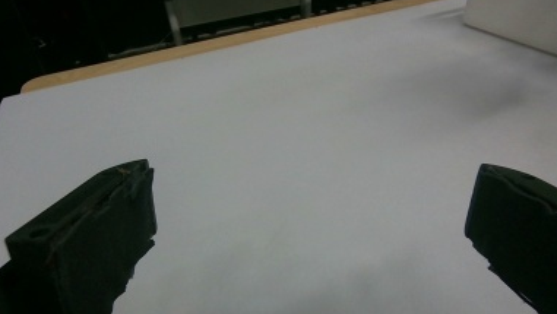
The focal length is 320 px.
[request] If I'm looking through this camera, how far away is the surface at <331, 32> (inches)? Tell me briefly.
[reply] Estimated at 17.8 inches.
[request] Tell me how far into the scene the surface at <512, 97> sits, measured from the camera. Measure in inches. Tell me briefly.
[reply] Looks like 11.9 inches.
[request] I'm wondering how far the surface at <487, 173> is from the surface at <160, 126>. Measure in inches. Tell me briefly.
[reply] 10.5 inches or so.
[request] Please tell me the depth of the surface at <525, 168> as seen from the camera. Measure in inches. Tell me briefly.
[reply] About 9.0 inches from the camera.
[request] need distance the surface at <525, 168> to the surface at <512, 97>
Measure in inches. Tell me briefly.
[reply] Around 4.3 inches, point to point.
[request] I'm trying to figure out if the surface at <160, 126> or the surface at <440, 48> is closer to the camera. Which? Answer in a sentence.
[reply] It's the surface at <160, 126>.
